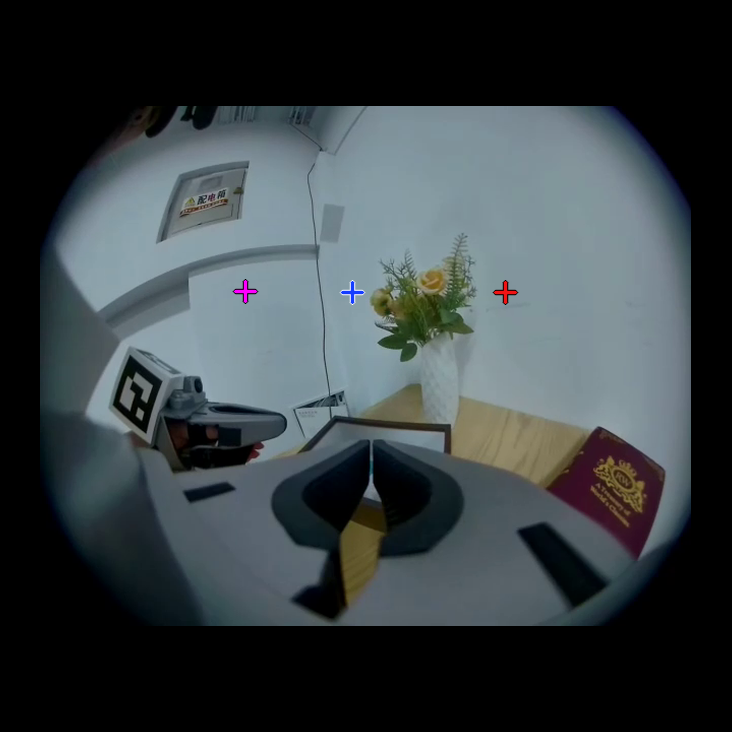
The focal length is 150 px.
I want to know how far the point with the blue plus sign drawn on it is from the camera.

693 millimetres

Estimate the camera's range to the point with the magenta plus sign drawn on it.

548 millimetres

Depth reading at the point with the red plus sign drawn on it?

228 millimetres

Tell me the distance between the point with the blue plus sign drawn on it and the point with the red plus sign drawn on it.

616 millimetres

